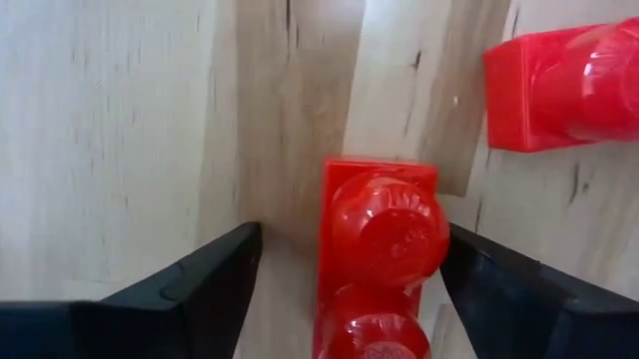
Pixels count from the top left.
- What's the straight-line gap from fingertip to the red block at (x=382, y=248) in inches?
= 1.5
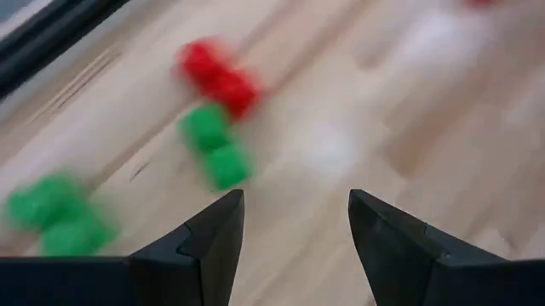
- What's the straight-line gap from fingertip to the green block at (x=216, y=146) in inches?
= 4.1
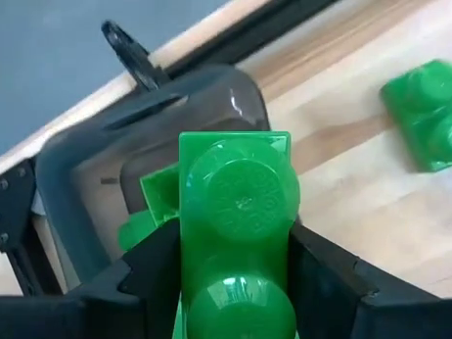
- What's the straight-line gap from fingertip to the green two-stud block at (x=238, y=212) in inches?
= 1.2
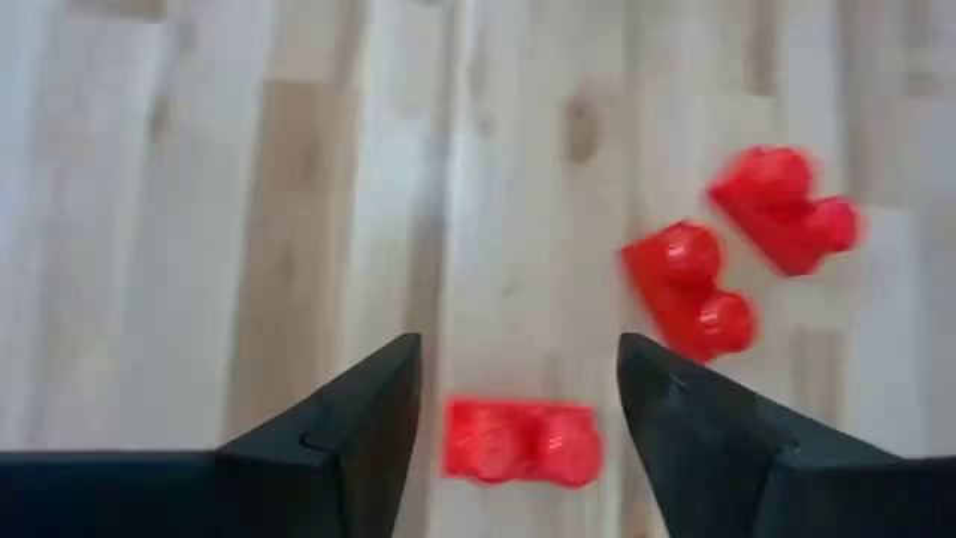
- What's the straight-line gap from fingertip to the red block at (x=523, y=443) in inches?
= 3.8
